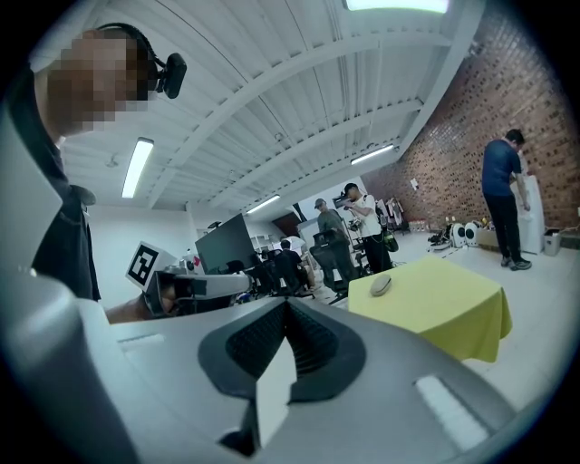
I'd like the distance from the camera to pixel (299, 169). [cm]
358 cm.
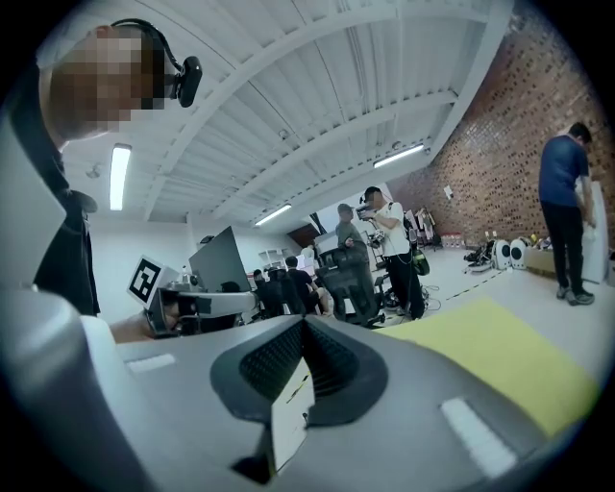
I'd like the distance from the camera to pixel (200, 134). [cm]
129 cm.
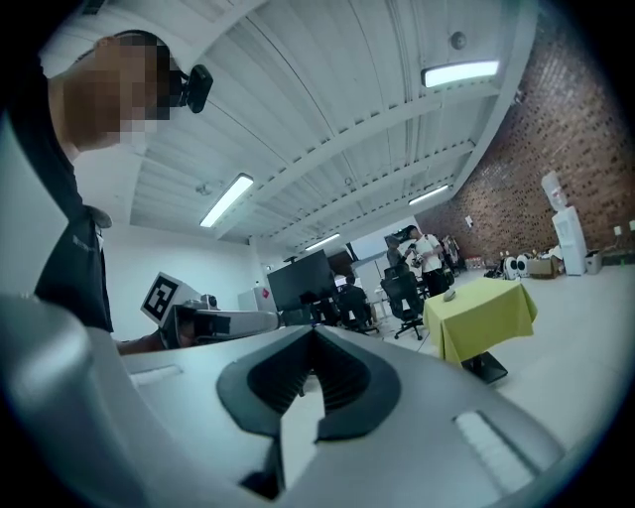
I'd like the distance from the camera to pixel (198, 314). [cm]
15 cm.
